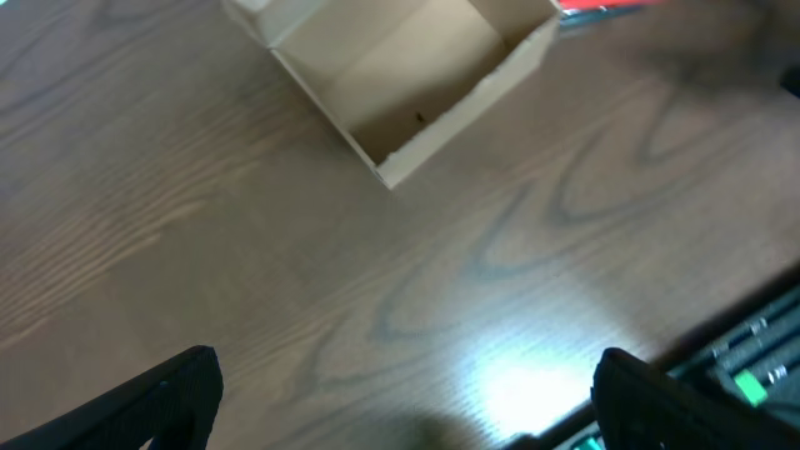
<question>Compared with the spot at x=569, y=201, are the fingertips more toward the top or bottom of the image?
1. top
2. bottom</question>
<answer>2.</answer>
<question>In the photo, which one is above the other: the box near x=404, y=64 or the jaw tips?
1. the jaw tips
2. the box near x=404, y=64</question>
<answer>2.</answer>
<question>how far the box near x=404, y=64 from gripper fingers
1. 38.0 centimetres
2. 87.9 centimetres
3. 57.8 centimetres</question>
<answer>1.</answer>
